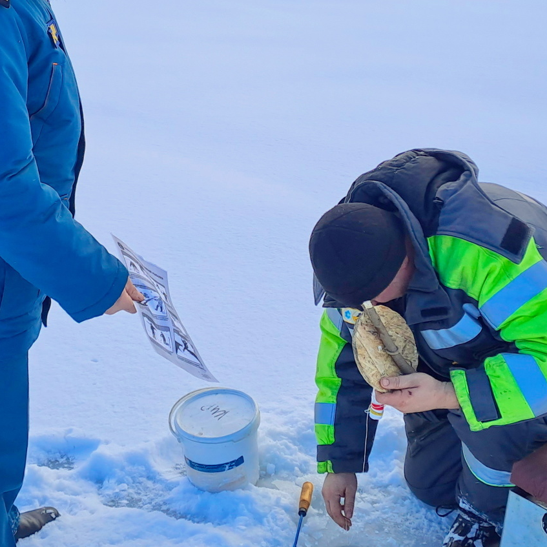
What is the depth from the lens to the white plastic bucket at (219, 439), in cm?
214.3
